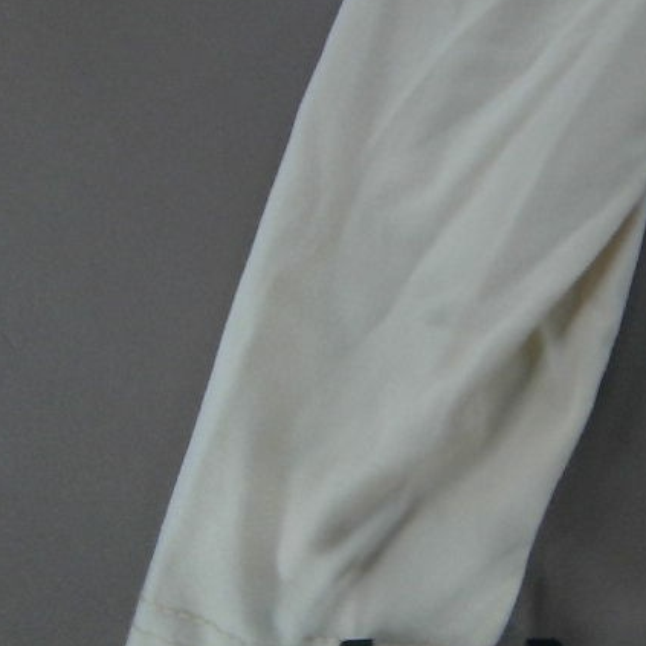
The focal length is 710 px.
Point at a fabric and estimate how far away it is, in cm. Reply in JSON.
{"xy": [510, 80], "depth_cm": 16.7}
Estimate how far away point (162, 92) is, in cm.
17.9
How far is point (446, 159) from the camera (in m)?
0.17
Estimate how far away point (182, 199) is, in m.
0.18
